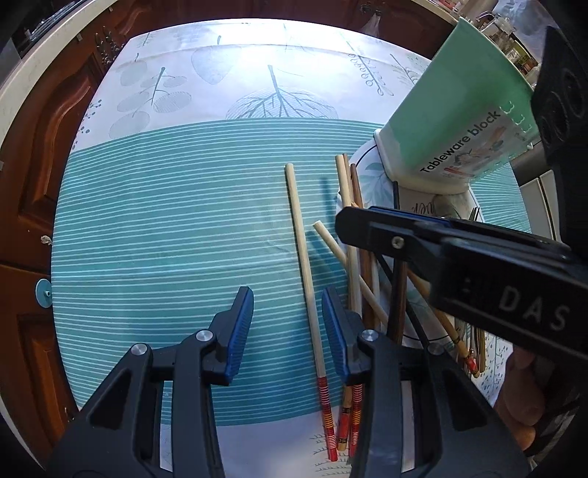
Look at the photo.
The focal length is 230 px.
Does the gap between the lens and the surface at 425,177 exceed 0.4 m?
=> no
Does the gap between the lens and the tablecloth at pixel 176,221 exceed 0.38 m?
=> no
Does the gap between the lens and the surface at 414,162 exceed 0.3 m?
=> no
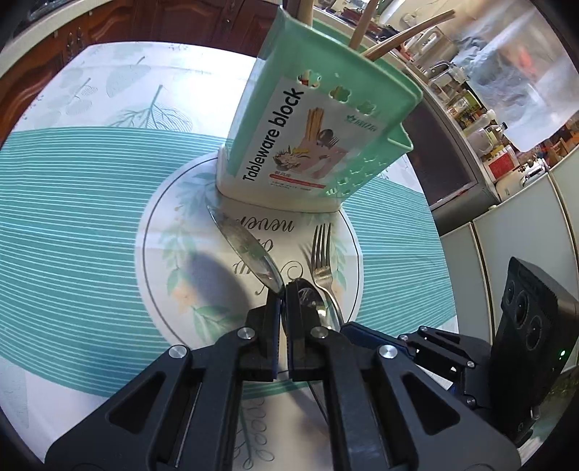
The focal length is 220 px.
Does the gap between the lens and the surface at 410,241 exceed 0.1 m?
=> yes
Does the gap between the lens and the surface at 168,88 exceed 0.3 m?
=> no
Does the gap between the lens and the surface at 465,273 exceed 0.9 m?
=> no
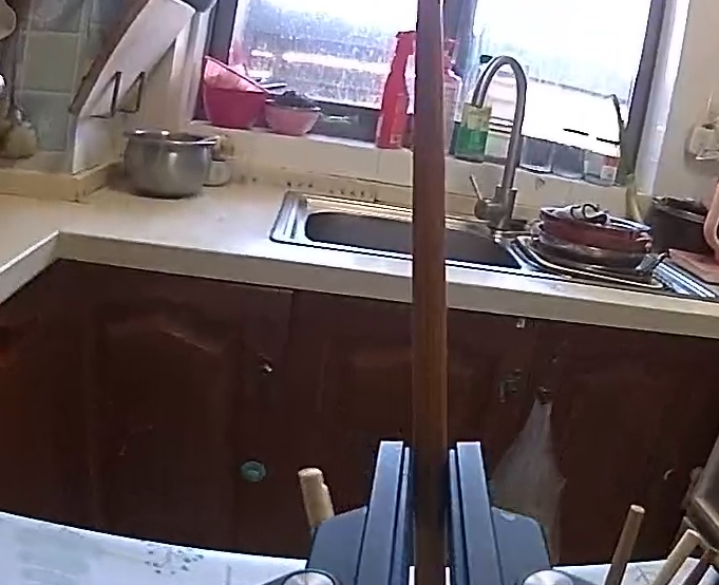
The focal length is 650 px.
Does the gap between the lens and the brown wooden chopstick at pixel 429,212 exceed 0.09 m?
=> yes
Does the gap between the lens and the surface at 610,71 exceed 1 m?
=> yes
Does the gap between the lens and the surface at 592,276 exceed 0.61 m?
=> yes
